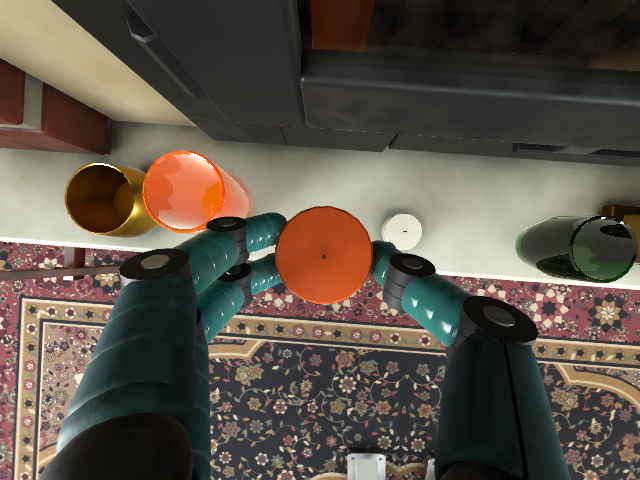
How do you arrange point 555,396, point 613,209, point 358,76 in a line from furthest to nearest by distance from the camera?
point 555,396 > point 613,209 > point 358,76

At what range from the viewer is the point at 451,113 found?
0.430 ft

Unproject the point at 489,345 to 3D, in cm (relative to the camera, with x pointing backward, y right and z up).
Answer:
(-6.5, 4.4, -2.7)

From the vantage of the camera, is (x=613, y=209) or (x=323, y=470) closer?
(x=613, y=209)

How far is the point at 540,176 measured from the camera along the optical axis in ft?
0.884

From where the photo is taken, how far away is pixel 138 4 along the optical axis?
0.259ft

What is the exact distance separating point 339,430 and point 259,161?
0.711 metres

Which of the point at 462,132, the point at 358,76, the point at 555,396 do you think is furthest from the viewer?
the point at 555,396

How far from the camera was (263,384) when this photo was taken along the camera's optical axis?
660 millimetres

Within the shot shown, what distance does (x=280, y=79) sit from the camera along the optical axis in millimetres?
113

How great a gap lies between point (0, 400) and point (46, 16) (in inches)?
40.74

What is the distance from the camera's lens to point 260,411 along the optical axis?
2.171 ft

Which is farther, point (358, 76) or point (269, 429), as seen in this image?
point (269, 429)

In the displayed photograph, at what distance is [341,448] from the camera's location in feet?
2.172

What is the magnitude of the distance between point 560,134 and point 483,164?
0.430 feet

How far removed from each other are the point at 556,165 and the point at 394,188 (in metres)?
0.174

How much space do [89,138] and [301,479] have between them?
0.861m

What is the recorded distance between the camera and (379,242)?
0.120m

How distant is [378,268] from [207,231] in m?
0.072

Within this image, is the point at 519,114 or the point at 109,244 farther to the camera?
the point at 109,244

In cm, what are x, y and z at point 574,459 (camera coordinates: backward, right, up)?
(-65.7, 66.3, -57.2)

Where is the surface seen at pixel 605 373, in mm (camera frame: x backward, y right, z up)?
(-650, 737, -345)

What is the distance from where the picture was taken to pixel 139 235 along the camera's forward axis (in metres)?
0.254
